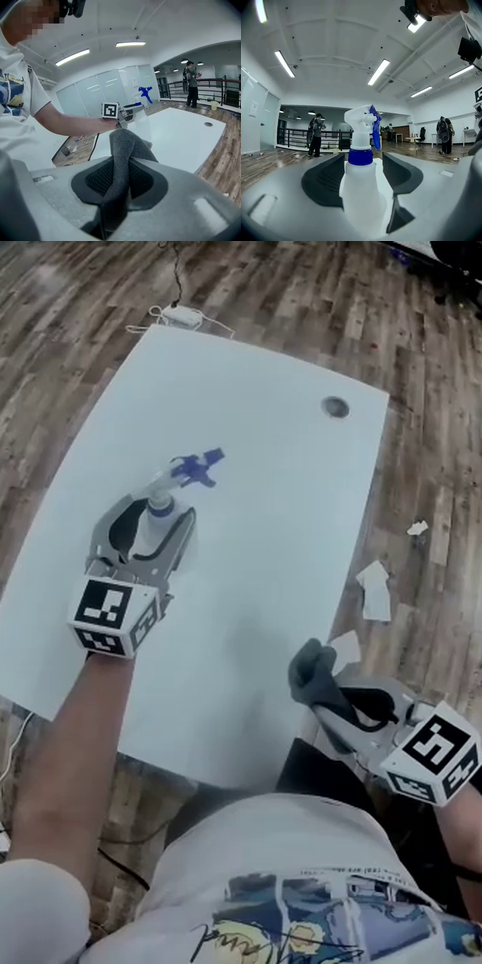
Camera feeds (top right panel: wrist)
**Looking at this photo, what's the depth of pixel (343,84)?**
around 3.54 m

**Tell me how far into the scene pixel (381,109) sits, measured from the camera.**
around 3.96 m

**Range to pixel (347,83)?**
around 3.56 m

**Could you figure out which of pixel (366,75) and pixel (404,65) is farther away?**
pixel (366,75)

**Can you tell me whether pixel (316,147) or pixel (373,86) is closer to the camera?**
pixel (316,147)

